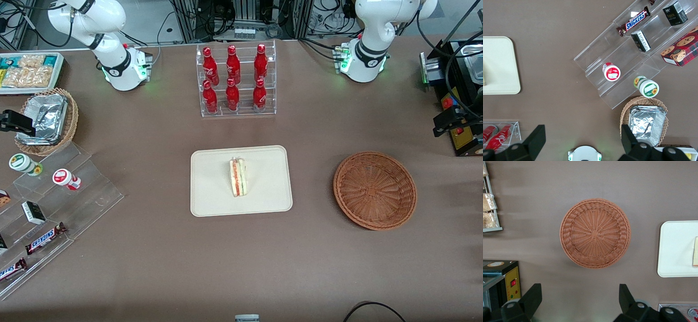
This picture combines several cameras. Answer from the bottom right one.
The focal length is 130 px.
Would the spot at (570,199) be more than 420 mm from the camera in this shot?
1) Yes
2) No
1
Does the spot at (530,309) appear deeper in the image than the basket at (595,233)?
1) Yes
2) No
2
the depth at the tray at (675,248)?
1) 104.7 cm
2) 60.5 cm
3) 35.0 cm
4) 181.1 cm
2
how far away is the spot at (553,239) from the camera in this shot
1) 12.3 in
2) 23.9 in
2
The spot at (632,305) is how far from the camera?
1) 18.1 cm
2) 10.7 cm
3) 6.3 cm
2
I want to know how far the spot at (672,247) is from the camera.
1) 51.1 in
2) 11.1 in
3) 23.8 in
3
